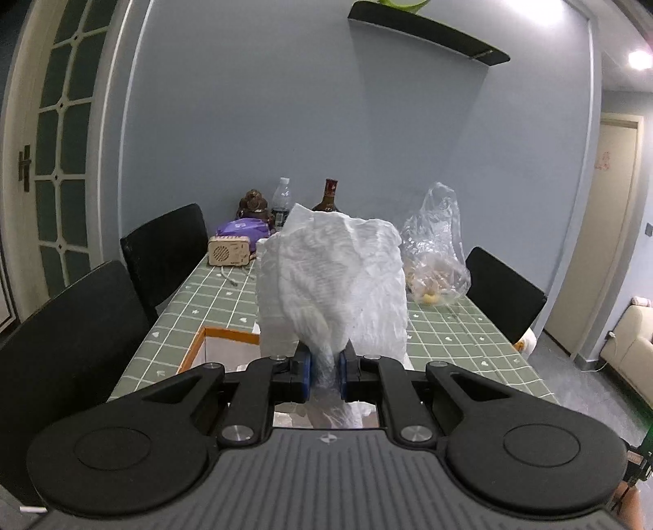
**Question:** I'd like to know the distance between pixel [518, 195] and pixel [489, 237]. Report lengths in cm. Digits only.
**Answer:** 23.4

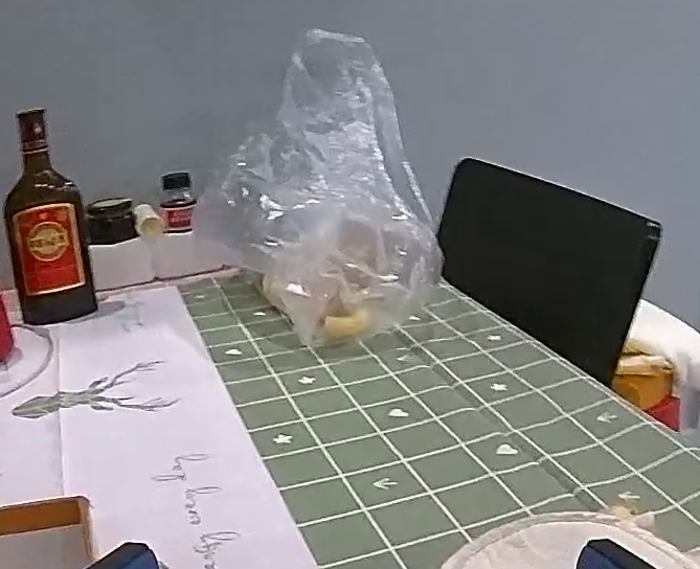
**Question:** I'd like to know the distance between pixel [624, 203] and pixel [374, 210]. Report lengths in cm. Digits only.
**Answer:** 76.0

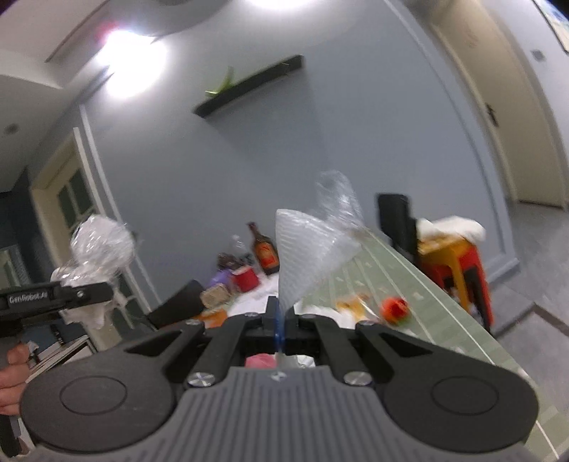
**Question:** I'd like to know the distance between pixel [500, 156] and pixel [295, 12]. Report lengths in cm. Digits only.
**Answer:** 239.4

